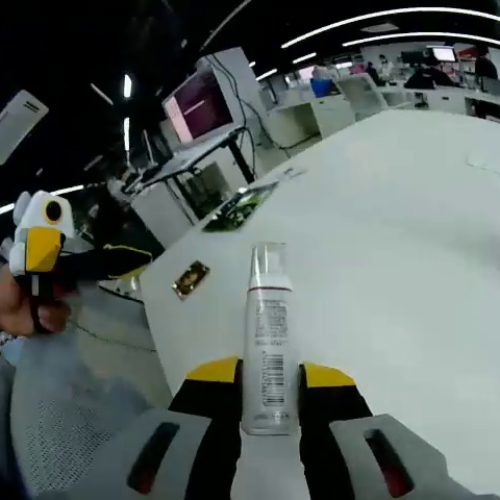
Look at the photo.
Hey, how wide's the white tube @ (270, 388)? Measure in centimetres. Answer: 2.4 centimetres
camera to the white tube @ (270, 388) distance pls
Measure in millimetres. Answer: 90 millimetres
